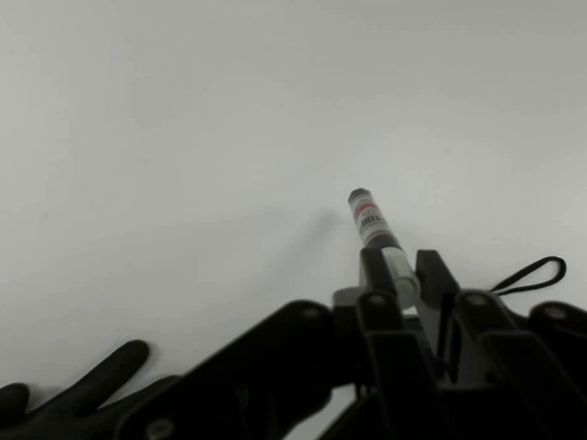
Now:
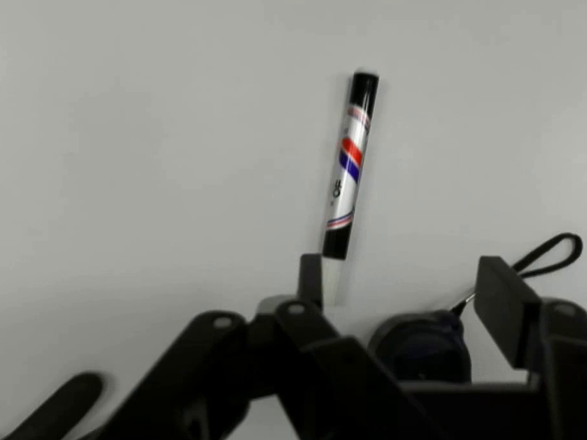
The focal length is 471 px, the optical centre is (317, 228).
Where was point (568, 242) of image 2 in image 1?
[554, 264]
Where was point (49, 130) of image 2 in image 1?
[126, 142]
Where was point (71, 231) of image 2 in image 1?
[135, 224]
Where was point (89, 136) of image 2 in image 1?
[157, 149]
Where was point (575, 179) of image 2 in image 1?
[561, 210]
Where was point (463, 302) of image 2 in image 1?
hidden
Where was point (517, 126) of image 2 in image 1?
[511, 162]
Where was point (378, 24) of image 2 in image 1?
[396, 72]
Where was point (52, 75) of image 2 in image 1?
[133, 100]
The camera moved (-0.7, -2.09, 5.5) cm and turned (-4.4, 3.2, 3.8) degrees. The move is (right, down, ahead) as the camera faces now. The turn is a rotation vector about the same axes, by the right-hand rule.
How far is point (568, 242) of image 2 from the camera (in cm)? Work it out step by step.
Same point in image 1: (554, 264)
Lens distortion: small
Corrected for the turn = (554, 264) rotated by (4.4, -3.2, -3.8) degrees = (522, 213)
Disparity in x = 522 − 568 = -46 px
Pixels from centre = 522 − 317 = 205 px
Depth = (focal length × move right − pixels from centre × move ahead) ÷ disparity = (471 × (-0.7) − 205 × 5.5) ÷ (-46) = (-329.7 − 1127.5) ÷ (-46) = -1457.2 ÷ (-46) = 31.7 cm
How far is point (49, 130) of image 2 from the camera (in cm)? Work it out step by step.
Same point in image 1: (126, 142)
Lens distortion: small
Corrected for the turn = (126, 142) rotated by (4.4, -3.2, -3.8) degrees = (84, 116)
Disparity in x = 84 − 49 = 35 px
Pixels from centre = 84 − 317 = -233 px
Depth = (focal length × move right − pixels from centre × move ahead) ÷ disparity = (471 × (-0.7) − (-233) × 5.5) ÷ 35 = (-329.7 − (-1281.5)) ÷ 35 = 951.8 ÷ 35 = 27.2 cm
